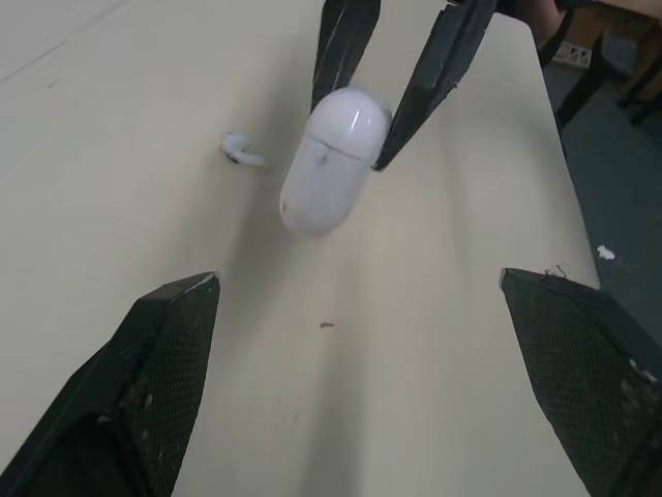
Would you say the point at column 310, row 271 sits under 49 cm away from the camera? yes
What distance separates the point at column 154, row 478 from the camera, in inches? about 2.4 in
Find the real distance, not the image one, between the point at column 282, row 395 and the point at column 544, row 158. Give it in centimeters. about 27.0 cm
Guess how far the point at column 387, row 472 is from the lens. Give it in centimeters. about 15.4 cm
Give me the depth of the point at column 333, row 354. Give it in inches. about 7.0 in
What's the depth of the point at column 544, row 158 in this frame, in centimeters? about 31.2 cm
